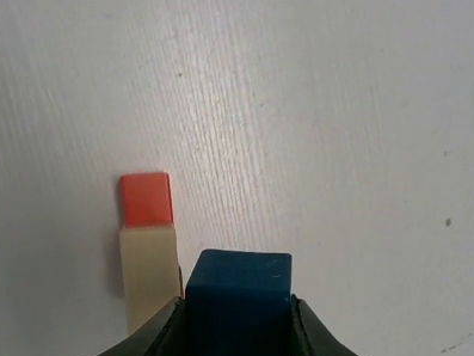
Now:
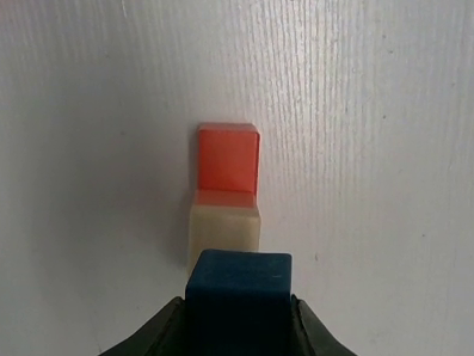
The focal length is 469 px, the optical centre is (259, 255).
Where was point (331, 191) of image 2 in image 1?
[236, 217]
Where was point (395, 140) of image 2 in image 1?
[279, 170]
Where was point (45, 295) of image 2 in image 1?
[2, 342]
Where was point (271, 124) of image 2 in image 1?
[179, 169]
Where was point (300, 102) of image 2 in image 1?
[199, 150]
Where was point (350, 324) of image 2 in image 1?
hidden
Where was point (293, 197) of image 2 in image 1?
[206, 226]
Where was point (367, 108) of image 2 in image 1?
[252, 148]
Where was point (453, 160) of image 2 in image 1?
[327, 180]
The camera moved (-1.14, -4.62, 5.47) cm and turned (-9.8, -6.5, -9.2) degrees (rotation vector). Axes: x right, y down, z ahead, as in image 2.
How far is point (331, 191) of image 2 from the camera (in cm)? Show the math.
Same point in image 1: (236, 217)
Lens distortion: small
With the camera's turn undone = (236, 217) rotated by (9.8, 6.5, 9.2) degrees = (302, 135)
Shift in y = 135 - 191 = -56 px
Pixels from centre = 135 - 255 = -120 px
Depth = (focal length * move down - pixels from centre * move ahead) / shift = (469 * (-4.62) - (-120) * 5.47) / (-56) = (-2166.78 - (-656.4)) / (-56) = -1510.38 / (-56) = 27.0 cm
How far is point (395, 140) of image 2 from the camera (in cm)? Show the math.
Same point in image 1: (279, 170)
Lens distortion: small
With the camera's turn undone = (279, 170) rotated by (9.8, 6.5, 9.2) degrees = (356, 91)
Shift in y = 91 - 140 = -49 px
Pixels from centre = 91 - 255 = -164 px
Depth = (focal length * move down - pixels from centre * move ahead) / shift = (469 * (-4.62) - (-164) * 5.47) / (-49) = (-2166.78 - (-897.08)) / (-49) = -1269.7 / (-49) = 25.9 cm
